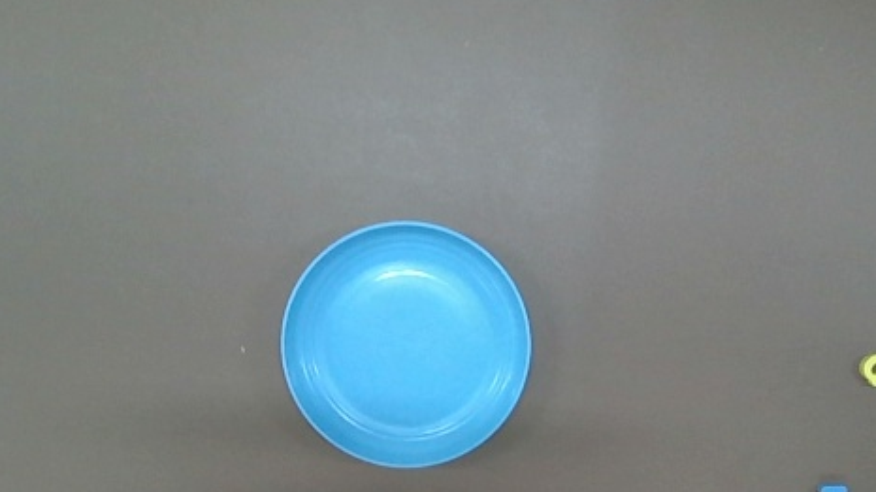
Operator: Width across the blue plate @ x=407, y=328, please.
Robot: 19.7 cm wide.
